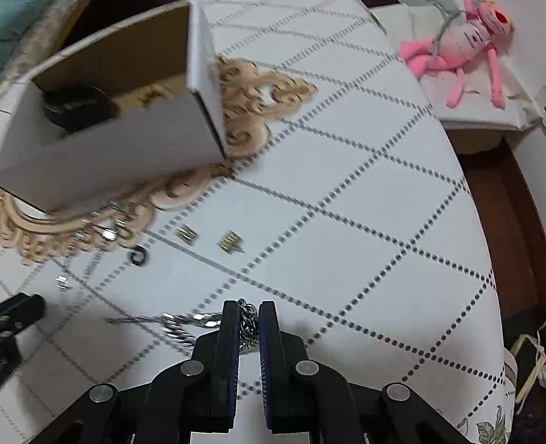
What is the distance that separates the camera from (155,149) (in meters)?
0.173

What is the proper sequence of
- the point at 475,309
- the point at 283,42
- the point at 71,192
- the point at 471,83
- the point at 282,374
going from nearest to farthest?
the point at 282,374 < the point at 475,309 < the point at 71,192 < the point at 283,42 < the point at 471,83

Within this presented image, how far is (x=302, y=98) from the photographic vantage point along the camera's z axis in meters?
0.218

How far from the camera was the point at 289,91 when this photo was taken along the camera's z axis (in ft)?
0.725

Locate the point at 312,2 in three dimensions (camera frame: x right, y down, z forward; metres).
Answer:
(0.051, -0.255, 0.273)

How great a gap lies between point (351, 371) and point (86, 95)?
31.0cm

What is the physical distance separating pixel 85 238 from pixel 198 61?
15.3cm

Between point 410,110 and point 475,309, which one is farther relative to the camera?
point 410,110

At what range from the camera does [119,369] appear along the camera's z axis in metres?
0.158

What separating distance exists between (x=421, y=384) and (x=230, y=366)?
0.133m

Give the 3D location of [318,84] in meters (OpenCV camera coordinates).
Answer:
(0.039, -0.112, 0.221)

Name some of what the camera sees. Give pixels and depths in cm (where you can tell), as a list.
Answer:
- thick silver chain (181, 321)
- pink plush toy (466, 38): 46.7 cm

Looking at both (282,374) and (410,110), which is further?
(410,110)

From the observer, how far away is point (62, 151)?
5.81 inches

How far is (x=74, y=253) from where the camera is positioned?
19.0cm

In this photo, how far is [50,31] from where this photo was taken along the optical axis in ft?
1.470

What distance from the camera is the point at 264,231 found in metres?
0.182

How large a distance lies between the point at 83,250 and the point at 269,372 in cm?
18.6
